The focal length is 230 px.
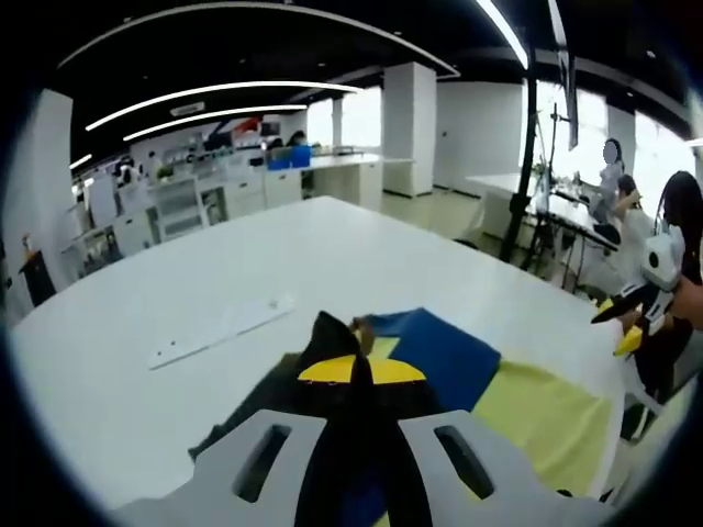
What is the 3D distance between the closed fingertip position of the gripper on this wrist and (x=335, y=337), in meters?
0.018

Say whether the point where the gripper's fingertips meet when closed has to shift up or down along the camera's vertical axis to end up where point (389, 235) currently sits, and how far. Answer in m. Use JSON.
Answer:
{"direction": "up", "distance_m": 0.118}

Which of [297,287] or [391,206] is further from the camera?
[391,206]

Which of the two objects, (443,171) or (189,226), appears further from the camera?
(443,171)

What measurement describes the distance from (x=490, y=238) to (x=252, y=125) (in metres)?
6.066

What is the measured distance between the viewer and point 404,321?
1.113 feet

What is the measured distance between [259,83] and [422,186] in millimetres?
3785

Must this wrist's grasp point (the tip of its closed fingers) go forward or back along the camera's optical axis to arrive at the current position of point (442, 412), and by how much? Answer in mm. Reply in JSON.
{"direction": "back", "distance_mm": 60}

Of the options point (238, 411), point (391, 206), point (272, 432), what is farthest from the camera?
point (391, 206)

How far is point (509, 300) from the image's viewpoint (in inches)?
14.71

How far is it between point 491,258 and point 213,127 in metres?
6.571

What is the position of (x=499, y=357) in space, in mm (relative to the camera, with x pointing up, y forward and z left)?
(-130, 253, -185)

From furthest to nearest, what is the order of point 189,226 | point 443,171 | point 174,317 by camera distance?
1. point 443,171
2. point 189,226
3. point 174,317

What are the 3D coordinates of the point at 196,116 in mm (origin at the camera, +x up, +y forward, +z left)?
(3520, 3822, 4047)

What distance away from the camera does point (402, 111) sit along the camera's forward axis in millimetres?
3354

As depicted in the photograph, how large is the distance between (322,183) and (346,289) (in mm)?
3027

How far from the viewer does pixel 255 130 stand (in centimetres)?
503.5

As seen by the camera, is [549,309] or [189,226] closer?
[549,309]

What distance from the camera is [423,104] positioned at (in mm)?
3267

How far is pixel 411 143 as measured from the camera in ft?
11.532

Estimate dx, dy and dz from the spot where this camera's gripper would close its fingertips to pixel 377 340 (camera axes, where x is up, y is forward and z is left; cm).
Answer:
(-6.0, 18.2, -2.5)

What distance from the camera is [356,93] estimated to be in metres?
4.450

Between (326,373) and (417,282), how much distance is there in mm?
358

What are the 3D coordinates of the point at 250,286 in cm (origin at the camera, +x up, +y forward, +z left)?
(-5.0, 42.1, 21.6)

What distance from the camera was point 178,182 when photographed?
56.84 inches

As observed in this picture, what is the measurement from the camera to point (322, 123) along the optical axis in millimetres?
5415

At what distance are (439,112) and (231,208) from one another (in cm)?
424.0
